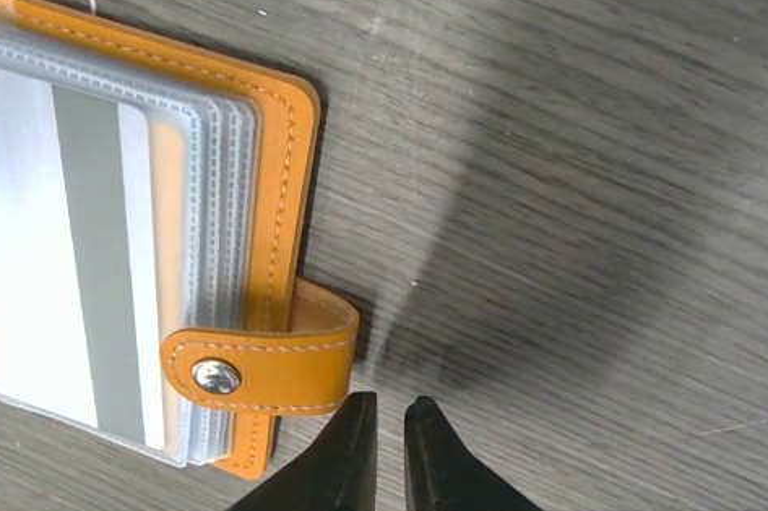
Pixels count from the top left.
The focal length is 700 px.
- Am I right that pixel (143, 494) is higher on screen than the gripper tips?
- Nope
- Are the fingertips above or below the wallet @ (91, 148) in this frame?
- Below
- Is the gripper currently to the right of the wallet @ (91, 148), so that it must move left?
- Yep
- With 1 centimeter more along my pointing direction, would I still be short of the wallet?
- Yep
